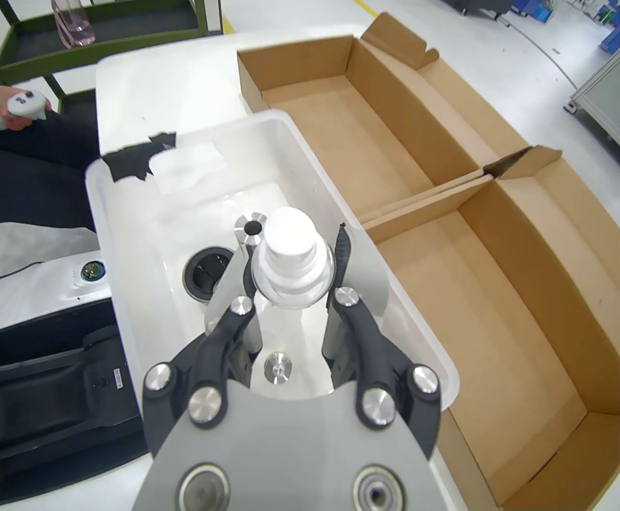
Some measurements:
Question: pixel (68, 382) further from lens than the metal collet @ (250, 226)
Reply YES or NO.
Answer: YES

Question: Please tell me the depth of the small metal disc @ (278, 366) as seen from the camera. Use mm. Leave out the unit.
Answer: 236

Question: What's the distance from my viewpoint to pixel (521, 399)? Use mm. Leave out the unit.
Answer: 238

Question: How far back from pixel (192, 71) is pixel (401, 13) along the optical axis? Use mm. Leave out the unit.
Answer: 1623

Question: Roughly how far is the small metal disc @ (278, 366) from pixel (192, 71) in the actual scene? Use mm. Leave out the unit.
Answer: 501

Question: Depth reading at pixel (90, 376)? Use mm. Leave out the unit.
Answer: 469

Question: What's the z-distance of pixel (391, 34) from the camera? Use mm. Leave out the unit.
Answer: 392

